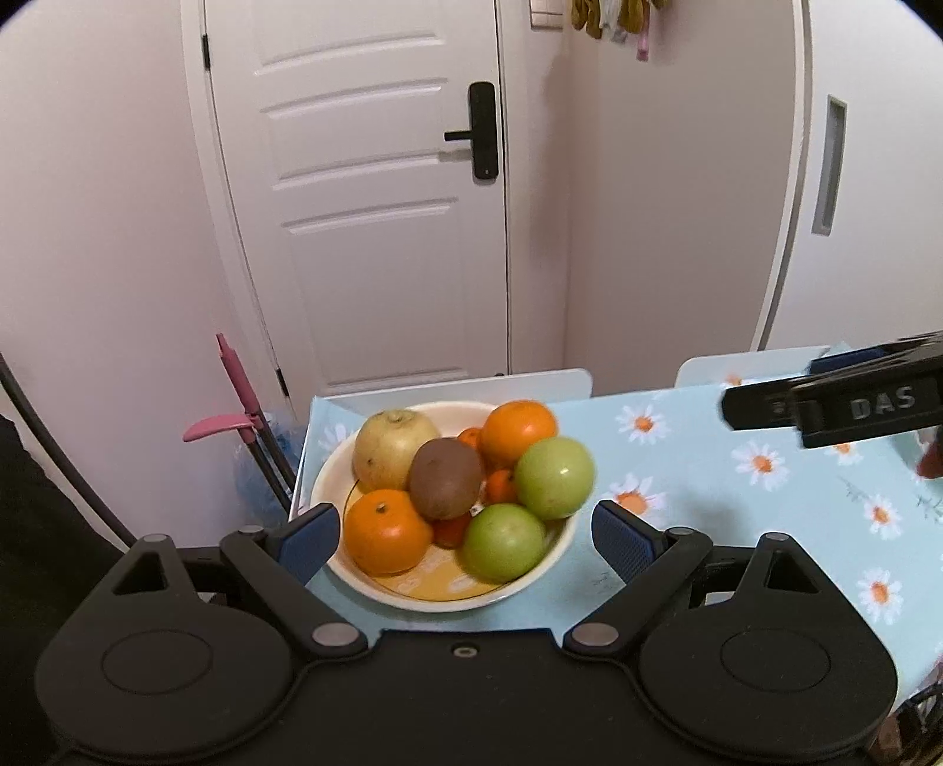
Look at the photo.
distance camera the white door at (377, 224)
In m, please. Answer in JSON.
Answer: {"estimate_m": 1.115}
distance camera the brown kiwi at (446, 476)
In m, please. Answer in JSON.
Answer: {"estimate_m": 0.282}
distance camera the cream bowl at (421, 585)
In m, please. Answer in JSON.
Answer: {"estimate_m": 0.287}
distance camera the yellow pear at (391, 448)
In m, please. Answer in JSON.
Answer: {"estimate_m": 0.317}
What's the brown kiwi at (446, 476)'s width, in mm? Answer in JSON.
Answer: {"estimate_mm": 51}
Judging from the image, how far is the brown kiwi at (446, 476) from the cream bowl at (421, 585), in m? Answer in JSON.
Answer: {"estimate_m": 0.081}
